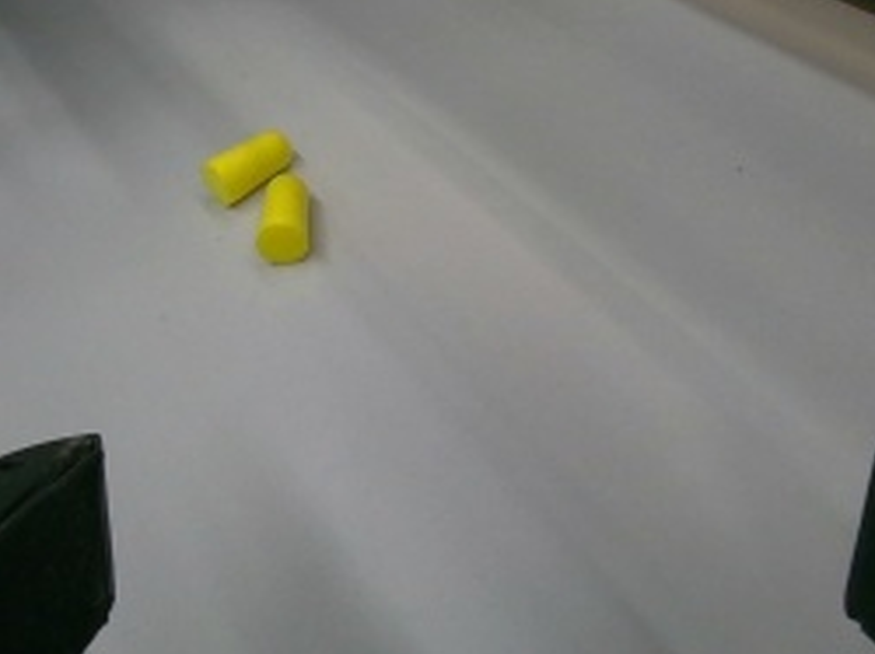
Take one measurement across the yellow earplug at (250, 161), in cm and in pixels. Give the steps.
Physical span ≈ 2.4 cm
Endpoints: (211, 188), (284, 139)
Span in pixels = √((284 - 211)² + (188 - 139)²) = 88 px
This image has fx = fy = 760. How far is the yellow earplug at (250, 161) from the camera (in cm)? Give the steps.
Distance from the camera = focal length · physical span / span in pixels = 760 · 2.4 / 88 = 20.7 cm
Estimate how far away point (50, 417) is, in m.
0.17
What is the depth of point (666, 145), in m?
0.20
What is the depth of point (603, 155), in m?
0.20
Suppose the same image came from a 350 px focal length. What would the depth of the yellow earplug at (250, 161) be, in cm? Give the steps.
Distance from the camera = focal length · physical span / span in pixels = 350 · 2.4 / 88 = 9.5 cm
